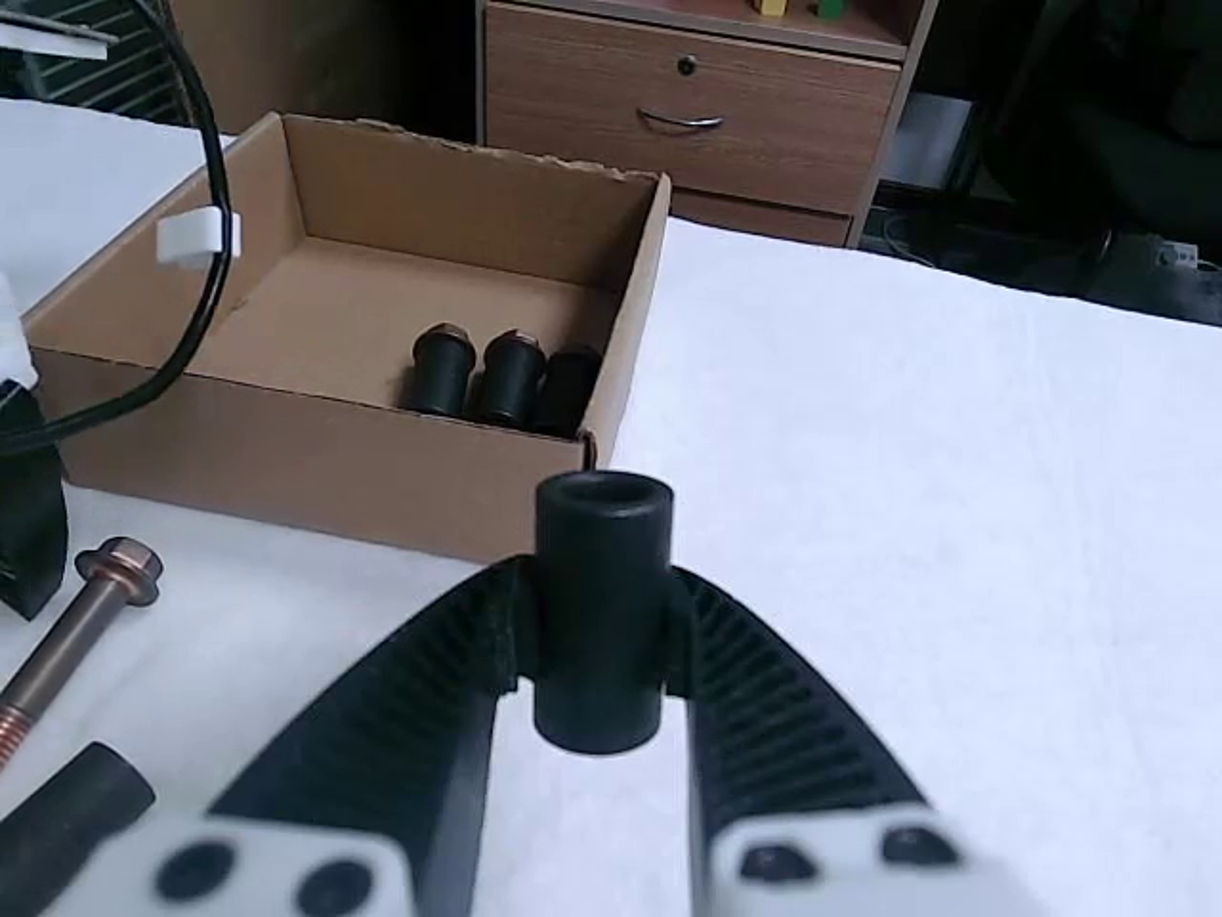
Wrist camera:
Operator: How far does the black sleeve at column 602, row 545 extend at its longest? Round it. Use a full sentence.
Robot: The maximum extent of the black sleeve at column 602, row 545 is roughly 4 cm.
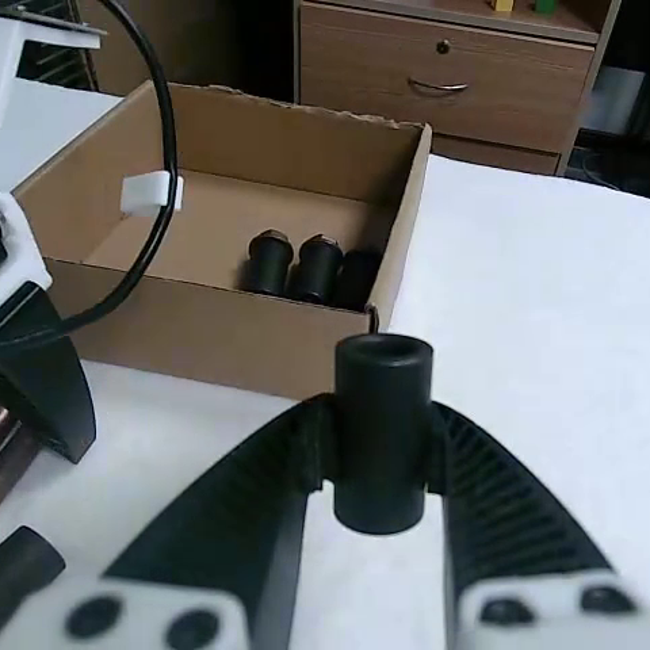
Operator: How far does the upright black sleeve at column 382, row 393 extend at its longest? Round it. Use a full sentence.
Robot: The maximum extent of the upright black sleeve at column 382, row 393 is roughly 4 cm.
